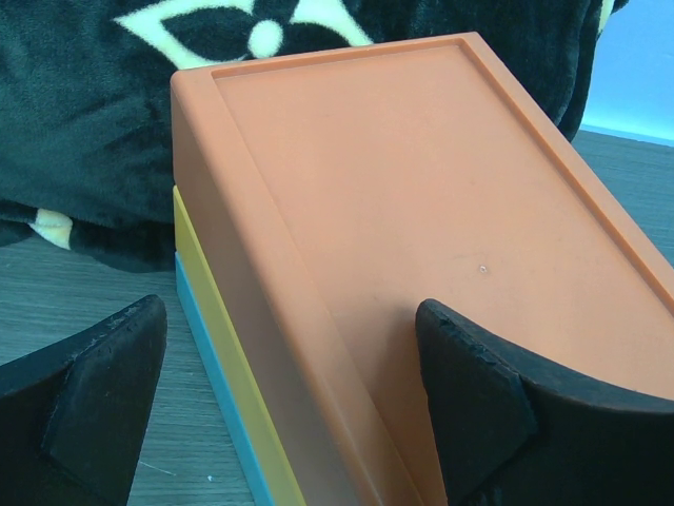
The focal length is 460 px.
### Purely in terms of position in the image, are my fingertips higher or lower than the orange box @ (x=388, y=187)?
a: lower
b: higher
a

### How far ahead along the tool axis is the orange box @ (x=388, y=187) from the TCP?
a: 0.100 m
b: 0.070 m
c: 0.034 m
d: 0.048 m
d

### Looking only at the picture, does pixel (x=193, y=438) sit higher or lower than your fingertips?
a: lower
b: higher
a

